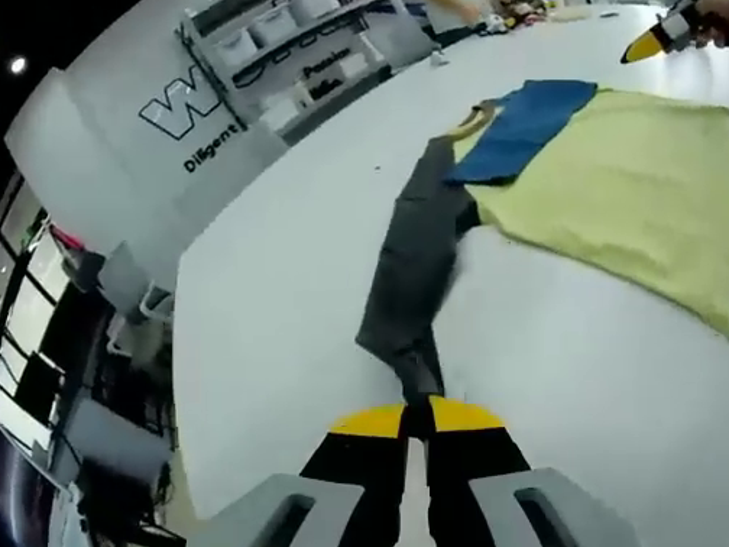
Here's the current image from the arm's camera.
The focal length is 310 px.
Query: How far is the yellow garment located at <619, 200> from me, looking through this camera? No need to be exact. Use a full sentence.
Result: The yellow garment located at <619, 200> lies at roughly 0.20 metres from the camera.
Query: How far is pixel <398, 240> from me, looking through this camera? No need to be exact. Use a full sentence.
Result: Pixel <398, 240> lies at roughly 0.31 metres from the camera.
Query: How far is pixel <385, 245> from me, looking through this camera? No need to be exact. Use a full sentence.
Result: Pixel <385, 245> lies at roughly 0.32 metres from the camera.
Query: How far is pixel <171, 226> from me, looking through this camera? No need to be exact. Use a full sentence.
Result: Pixel <171, 226> lies at roughly 2.13 metres from the camera.
Query: How far is pixel <424, 514> from me, looking through this camera? No need to be exact. Use a full sentence.
Result: Pixel <424, 514> lies at roughly 0.14 metres from the camera.
